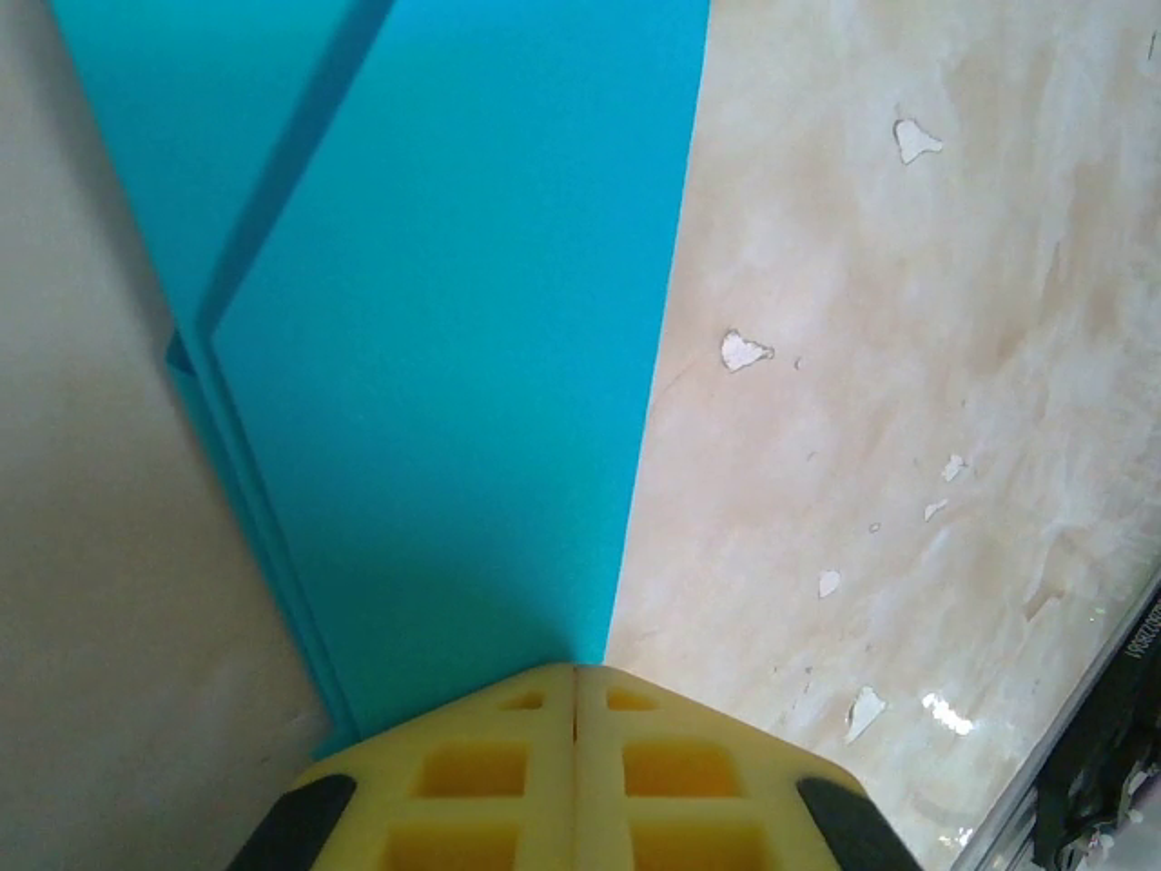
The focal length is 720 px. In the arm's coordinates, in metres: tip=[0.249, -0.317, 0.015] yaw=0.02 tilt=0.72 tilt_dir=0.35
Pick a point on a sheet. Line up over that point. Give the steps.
Sheet: at (454, 365)
Where the gripper would land: (574, 702)
Offset right in the picture ≈ -0.018 m
Offset up in the picture ≈ 0.045 m
Picture right, in the arm's axes = (cos(yaw), sin(yaw)) = (cos(0.02), sin(0.02)) = (1.000, 0.020)
Picture up, in the arm's axes = (-sin(yaw), cos(yaw)) = (-0.020, 1.000)
Move = offset right × picture right + offset up × picture up = -0.018 × (1.000, 0.020) + 0.045 × (-0.020, 1.000) = (-0.019, 0.045) m
New position = tip + move = (0.249, -0.317) + (-0.019, 0.045) = (0.230, -0.272) m
Length of the move = √((-0.019)² + 0.045²) = 0.049 m
Already lined up (within 0.02 m)? 0.049 ≥ 0.02, so no
